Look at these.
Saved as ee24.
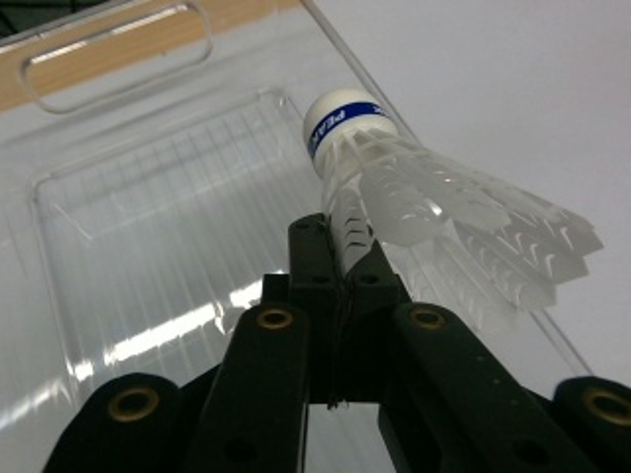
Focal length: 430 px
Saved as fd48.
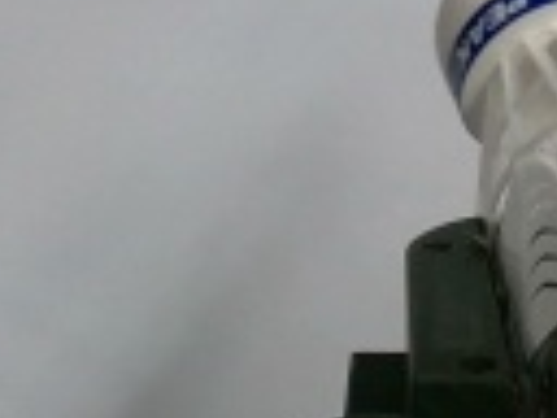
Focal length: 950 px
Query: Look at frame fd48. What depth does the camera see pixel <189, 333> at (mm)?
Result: 281 mm, roughly.
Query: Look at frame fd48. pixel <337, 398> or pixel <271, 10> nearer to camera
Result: Pixel <337, 398> sits closer.
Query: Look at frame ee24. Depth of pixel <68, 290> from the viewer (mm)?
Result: 197 mm from the camera.
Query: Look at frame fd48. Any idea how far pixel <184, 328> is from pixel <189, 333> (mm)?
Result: Looks like 2 mm.
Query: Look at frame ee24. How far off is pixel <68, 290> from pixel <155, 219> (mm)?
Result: Roughly 53 mm.
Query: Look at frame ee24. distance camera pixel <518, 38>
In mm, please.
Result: Estimated at 262 mm.
